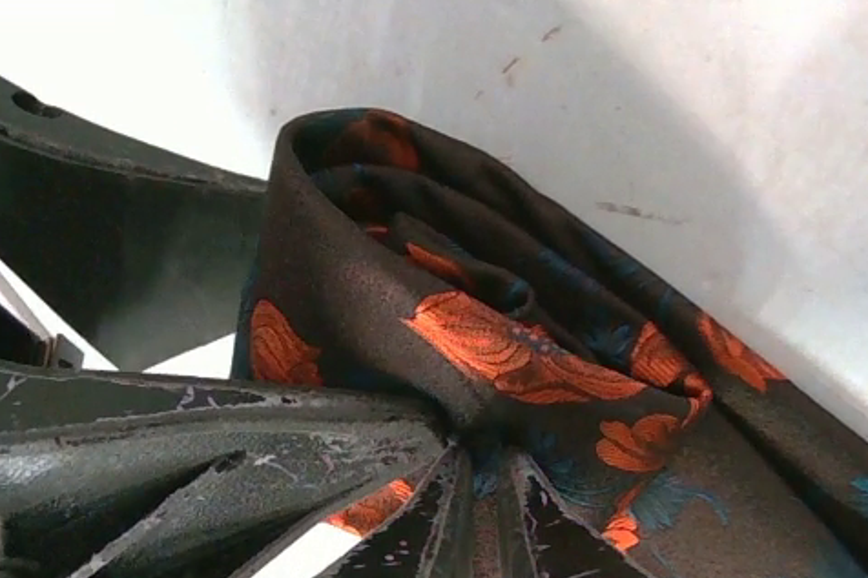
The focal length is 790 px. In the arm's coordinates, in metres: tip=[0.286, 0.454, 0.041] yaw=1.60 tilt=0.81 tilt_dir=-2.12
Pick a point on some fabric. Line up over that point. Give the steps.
Fabric: pixel (438, 290)
Spot straight below the gripper: (582, 394)
Error right in the image ≈ -0.001 m
Error up in the image ≈ 0.037 m
Image right, in the arm's axes = (cos(yaw), sin(yaw)) = (cos(1.60), sin(1.60)) = (-0.029, 1.000)
Image up, in the arm's axes = (-sin(yaw), cos(yaw)) = (-1.000, -0.029)
Move = error right × image right + error up × image up = -0.001 × (-0.029, 1.000) + 0.037 × (-1.000, -0.029) = (-0.037, -0.002) m
New position = tip + move = (0.286, 0.454) + (-0.037, -0.002) = (0.249, 0.452) m
Length of the move = √((-0.037)² + (-0.002)²) = 0.037 m
Lined up before the move (within 0.02 m)? 0.037 ≥ 0.02, so no
